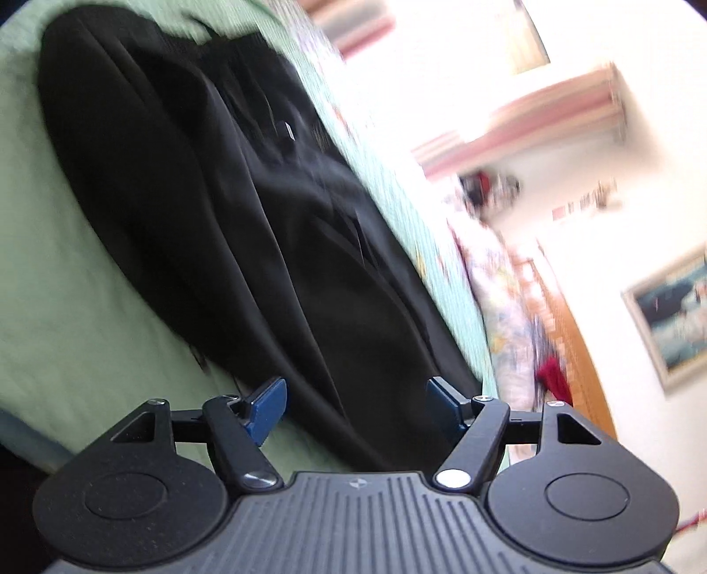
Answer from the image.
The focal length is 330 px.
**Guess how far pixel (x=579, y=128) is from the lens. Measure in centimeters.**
The depth is 205.8 centimeters.

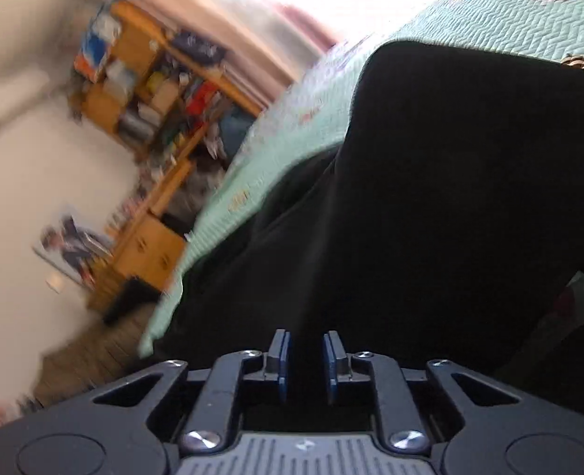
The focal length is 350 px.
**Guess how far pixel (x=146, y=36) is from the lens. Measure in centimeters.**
The depth is 211.4 centimeters.

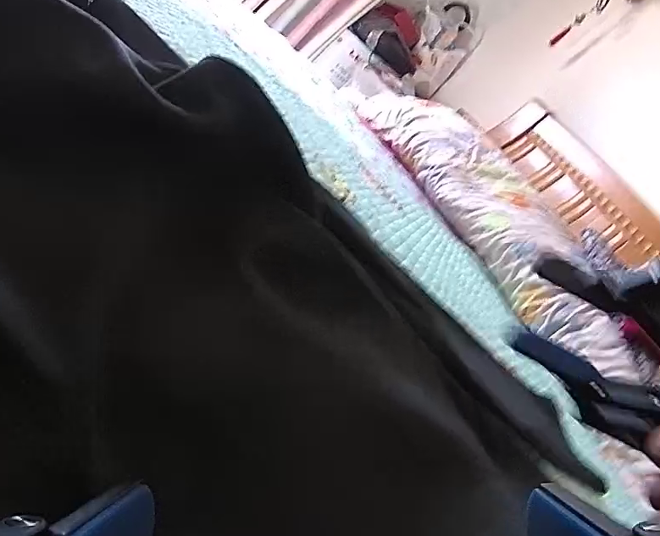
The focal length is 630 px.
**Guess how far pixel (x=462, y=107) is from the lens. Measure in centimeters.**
The depth is 261.9 centimeters.

